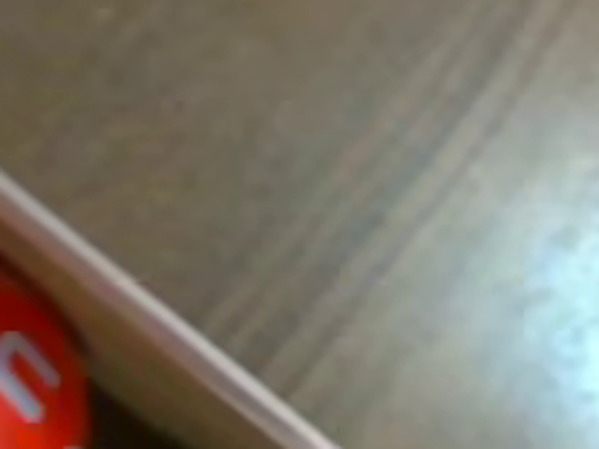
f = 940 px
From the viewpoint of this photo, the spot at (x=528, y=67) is 28 cm away.
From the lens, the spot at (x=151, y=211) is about 23 cm away.
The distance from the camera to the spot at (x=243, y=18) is 25 cm.
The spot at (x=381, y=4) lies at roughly 27 cm from the camera.
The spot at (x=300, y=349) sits 24 cm from the camera.
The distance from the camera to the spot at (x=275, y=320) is 24 cm.
